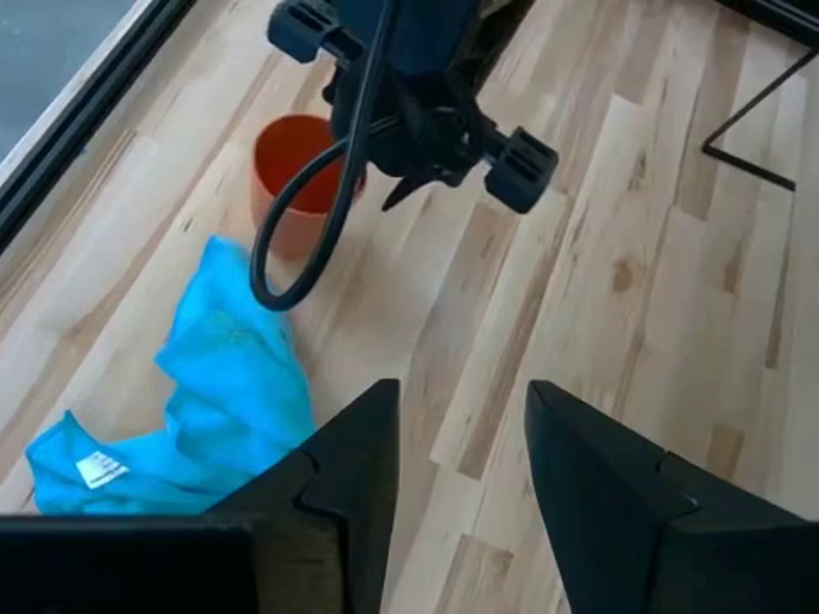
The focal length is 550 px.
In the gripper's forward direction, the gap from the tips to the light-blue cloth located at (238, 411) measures 230 mm.
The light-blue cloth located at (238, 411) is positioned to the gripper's left.
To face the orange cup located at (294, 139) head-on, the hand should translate 106 mm to the left and 36 mm up.
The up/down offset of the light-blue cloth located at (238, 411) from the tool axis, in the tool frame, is 135 mm down.
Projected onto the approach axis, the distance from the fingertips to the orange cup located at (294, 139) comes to 330 mm.
